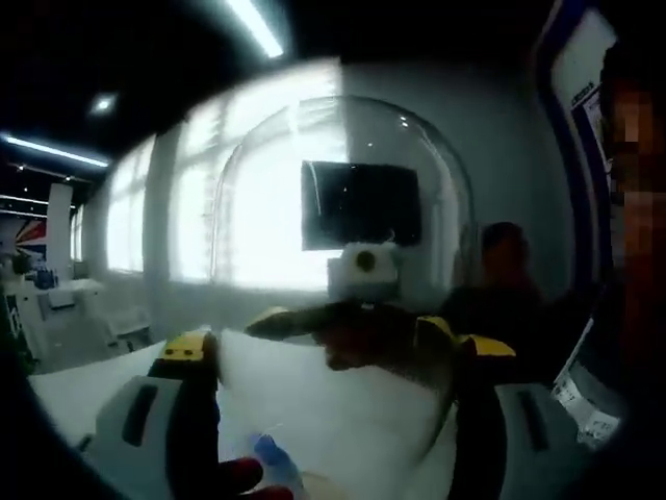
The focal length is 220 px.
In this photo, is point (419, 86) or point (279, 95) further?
point (279, 95)

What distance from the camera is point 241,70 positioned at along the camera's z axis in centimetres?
165.7

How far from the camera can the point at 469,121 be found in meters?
1.092

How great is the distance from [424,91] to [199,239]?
212.0cm

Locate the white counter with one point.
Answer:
(342,406)

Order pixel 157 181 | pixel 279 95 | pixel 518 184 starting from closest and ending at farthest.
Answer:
1. pixel 518 184
2. pixel 279 95
3. pixel 157 181

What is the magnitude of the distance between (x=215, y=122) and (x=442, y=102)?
78.42 inches

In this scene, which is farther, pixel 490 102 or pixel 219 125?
pixel 219 125

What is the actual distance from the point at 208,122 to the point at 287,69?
0.955 meters

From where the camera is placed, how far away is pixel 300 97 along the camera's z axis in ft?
4.741

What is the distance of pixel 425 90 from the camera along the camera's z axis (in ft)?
3.893

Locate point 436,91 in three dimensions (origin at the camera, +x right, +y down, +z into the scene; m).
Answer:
(0.684, -1.056, 1.161)

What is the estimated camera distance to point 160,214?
72.87 inches

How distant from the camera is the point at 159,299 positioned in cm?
176.1

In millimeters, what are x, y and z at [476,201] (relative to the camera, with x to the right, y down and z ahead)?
(791, -235, 1077)

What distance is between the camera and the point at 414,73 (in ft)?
3.966

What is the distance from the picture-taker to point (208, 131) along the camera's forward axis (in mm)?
1701

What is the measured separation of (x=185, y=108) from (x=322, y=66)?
1838 mm
